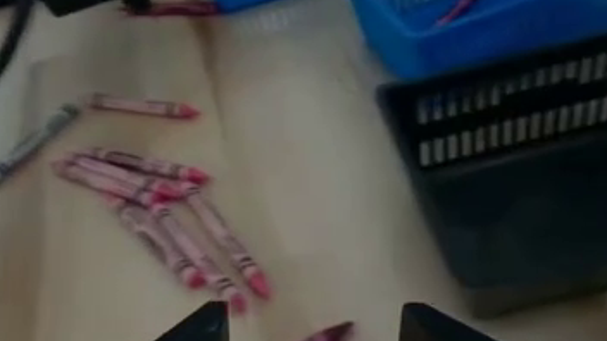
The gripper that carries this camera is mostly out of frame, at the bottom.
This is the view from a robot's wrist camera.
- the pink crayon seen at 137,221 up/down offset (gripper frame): Down: 4 centimeters
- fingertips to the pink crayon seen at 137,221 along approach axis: 19 centimeters
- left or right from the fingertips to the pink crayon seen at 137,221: Left
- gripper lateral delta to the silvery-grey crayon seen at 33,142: Left: 17 centimeters
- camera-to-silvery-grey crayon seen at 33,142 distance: 37 centimeters
